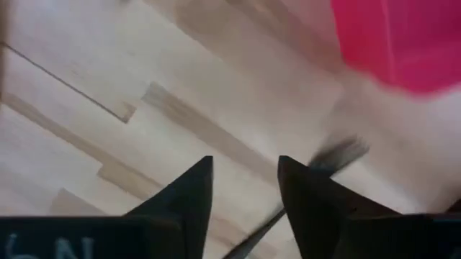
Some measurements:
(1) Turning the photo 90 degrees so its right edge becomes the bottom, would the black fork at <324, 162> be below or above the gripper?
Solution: Below
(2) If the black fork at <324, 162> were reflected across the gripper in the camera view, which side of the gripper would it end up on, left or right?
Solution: Left
